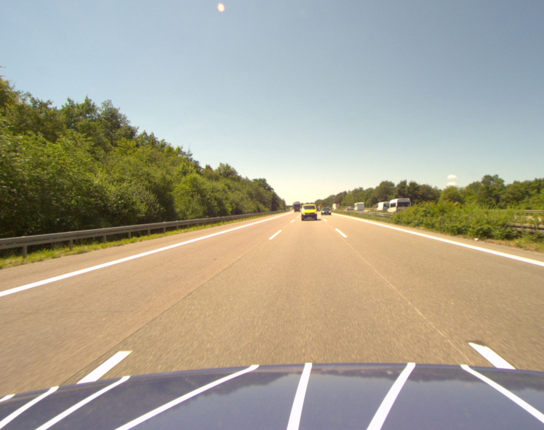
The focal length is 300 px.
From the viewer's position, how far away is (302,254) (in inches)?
417

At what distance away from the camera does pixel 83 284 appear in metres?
7.67

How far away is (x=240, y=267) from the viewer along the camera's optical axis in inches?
345

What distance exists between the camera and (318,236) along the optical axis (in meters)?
16.6

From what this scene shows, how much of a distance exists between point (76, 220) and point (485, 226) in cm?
2391

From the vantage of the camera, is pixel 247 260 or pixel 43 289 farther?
pixel 247 260

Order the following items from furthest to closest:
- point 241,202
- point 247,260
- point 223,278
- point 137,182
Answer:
1. point 241,202
2. point 137,182
3. point 247,260
4. point 223,278

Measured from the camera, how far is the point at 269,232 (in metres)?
20.0

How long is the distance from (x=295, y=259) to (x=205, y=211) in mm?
32917

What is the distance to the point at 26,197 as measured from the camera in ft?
60.7

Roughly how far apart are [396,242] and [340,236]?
4.08 m

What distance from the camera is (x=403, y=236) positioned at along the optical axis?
14824mm

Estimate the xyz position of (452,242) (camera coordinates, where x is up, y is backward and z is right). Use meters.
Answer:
(-1.16, -12.15, 7.79)

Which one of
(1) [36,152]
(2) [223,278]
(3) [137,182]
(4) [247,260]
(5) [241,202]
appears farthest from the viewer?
(5) [241,202]

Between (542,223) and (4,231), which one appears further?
(4,231)

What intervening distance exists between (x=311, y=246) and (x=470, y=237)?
7.33 m

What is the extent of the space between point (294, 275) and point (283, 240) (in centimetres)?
783

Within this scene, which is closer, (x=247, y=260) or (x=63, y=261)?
(x=247, y=260)

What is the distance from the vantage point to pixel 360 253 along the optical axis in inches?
398

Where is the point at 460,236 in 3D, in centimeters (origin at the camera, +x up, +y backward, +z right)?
(-103, -1363, 917)

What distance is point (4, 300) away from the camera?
6.97m

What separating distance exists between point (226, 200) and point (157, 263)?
40.5 metres

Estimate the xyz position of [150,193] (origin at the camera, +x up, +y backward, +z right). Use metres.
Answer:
(2.01, -29.79, -10.90)
